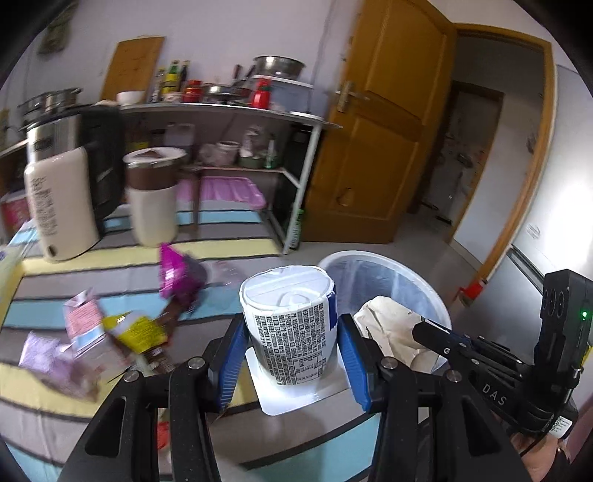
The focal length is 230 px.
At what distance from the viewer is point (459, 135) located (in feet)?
7.535

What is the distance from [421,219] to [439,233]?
315 millimetres

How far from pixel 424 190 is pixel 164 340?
3.266 metres

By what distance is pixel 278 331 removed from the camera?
0.093 metres

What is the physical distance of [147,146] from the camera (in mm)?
879

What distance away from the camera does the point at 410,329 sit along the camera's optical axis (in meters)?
0.170

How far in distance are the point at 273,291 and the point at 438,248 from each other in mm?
2438

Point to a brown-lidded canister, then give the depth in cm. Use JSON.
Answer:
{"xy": [154, 197], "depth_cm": 25.2}

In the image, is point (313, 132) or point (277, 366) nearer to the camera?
point (277, 366)

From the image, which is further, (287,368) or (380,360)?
(287,368)

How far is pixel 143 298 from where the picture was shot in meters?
0.224

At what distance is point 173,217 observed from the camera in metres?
0.299

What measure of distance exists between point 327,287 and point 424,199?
131.37 inches

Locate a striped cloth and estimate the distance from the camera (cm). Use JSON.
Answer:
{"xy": [122, 274], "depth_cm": 24.1}

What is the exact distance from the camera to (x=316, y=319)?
9.6 cm

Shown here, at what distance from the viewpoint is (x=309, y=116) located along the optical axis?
0.816m

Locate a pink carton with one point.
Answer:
(83, 320)

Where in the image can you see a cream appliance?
(59,203)

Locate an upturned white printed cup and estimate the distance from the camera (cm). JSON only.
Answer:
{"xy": [292, 326], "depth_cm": 9.3}

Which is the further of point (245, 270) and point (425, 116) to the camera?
point (425, 116)

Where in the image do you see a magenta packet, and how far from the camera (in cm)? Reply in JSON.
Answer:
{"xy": [178, 276], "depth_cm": 20.1}

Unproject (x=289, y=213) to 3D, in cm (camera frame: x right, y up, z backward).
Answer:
(-2.6, 25.9, -127.0)

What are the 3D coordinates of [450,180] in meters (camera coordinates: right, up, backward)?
(2.412, 1.211, -2.754)
